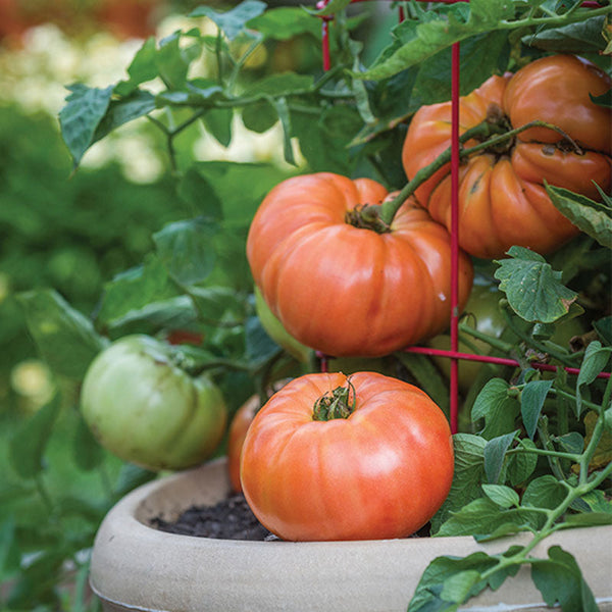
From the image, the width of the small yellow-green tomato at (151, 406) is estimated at 8.8 cm.
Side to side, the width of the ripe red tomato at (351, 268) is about 10.3 cm.
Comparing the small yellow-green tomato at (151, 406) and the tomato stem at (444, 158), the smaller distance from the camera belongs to the tomato stem.
